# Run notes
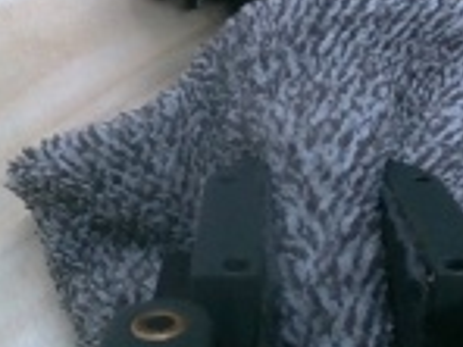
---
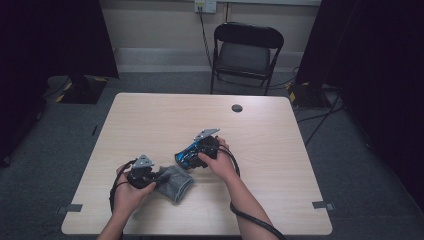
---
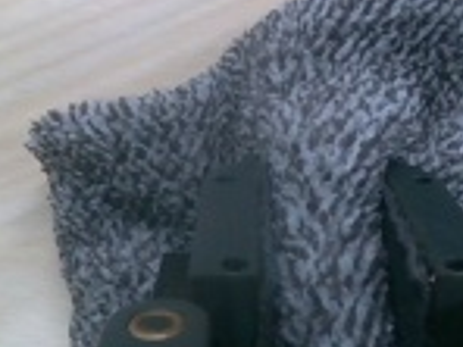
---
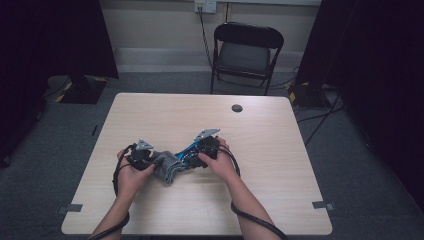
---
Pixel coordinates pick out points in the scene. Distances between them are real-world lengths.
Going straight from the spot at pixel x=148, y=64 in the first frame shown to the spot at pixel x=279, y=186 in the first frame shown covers 7.6 centimeters.
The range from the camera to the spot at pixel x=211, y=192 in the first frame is 8.8 centimeters.
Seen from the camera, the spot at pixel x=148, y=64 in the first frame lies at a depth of 15.7 centimeters.
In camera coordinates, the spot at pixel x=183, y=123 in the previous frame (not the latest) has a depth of 10.6 centimeters.
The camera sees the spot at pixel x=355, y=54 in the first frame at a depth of 9.7 centimeters.
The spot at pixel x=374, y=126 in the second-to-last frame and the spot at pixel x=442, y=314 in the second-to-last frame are 2.9 centimeters apart.
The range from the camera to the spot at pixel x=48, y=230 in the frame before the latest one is 12.8 centimeters.
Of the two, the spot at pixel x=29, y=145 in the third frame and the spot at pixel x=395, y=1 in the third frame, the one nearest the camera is the spot at pixel x=395, y=1 in the third frame.
